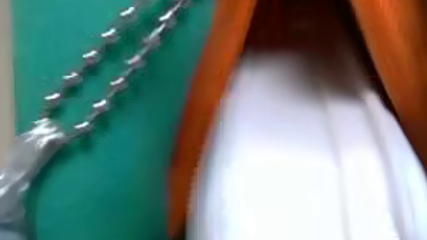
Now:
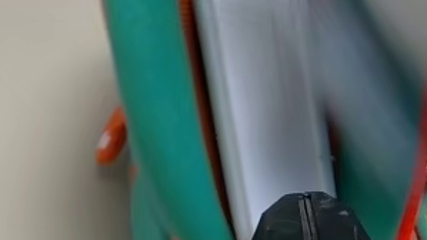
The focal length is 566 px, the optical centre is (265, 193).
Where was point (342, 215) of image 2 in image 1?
on the gripper
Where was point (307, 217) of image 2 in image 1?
on the gripper
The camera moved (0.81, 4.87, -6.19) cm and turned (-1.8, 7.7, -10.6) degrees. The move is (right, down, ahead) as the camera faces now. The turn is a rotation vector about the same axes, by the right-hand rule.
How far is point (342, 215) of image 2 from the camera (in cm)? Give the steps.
In image 1: it moves with the camera, so can't triangulate
Depth ≈ 10.7 cm
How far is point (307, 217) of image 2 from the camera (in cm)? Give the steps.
In image 1: it moves with the camera, so can't triangulate
Depth ≈ 10.7 cm
